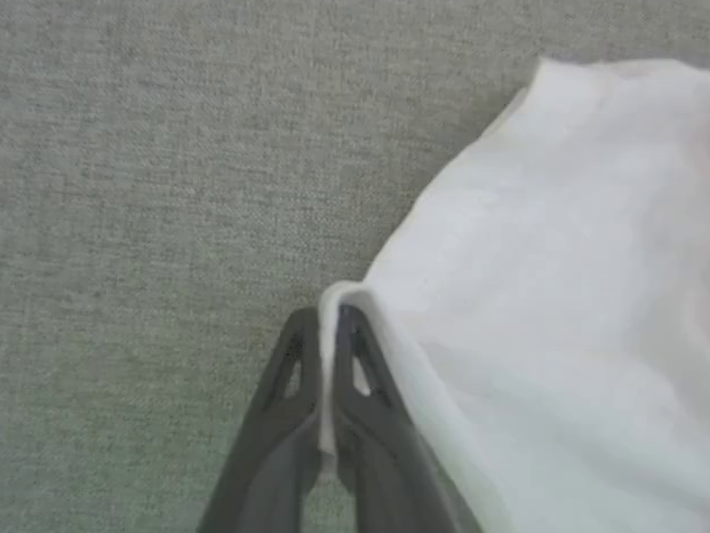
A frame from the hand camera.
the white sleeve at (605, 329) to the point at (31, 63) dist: 15 cm
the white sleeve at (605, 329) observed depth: 13 cm
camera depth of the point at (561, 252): 13 cm
